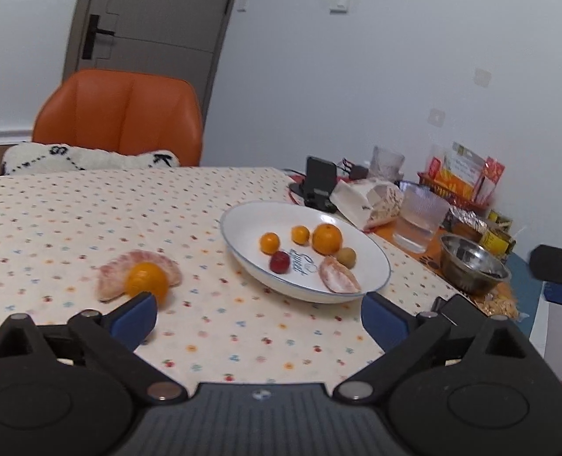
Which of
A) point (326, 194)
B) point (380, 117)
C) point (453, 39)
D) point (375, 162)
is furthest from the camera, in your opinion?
point (380, 117)

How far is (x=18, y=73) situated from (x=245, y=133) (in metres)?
1.218

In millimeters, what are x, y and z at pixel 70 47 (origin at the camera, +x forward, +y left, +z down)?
(1142, 997, -862)

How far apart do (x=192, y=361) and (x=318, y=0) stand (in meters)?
1.423

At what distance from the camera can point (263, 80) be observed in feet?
4.762

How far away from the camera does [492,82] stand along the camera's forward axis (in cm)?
73.1

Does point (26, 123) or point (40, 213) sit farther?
point (26, 123)

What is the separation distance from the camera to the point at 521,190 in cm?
71.8

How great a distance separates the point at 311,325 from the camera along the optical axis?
30.1cm

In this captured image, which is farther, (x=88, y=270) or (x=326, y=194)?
(x=326, y=194)

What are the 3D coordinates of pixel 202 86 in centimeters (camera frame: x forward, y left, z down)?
(173.6, 44.9, -82.2)

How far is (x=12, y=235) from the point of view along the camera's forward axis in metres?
0.271

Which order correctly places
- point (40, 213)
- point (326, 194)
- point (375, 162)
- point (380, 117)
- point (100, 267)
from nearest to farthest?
point (100, 267) → point (40, 213) → point (326, 194) → point (375, 162) → point (380, 117)

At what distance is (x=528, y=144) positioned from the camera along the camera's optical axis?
68.5 cm

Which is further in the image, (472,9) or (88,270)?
(472,9)

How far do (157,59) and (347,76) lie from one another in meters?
1.027

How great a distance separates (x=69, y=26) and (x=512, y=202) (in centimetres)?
191.0

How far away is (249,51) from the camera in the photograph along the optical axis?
4.926ft

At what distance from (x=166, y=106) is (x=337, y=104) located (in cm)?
66.4

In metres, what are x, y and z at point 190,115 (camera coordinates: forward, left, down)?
(0.772, 0.228, -0.286)

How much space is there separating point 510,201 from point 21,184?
1.099 m

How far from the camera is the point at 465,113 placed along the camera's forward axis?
81.4 centimetres

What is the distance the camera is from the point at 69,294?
0.783 ft
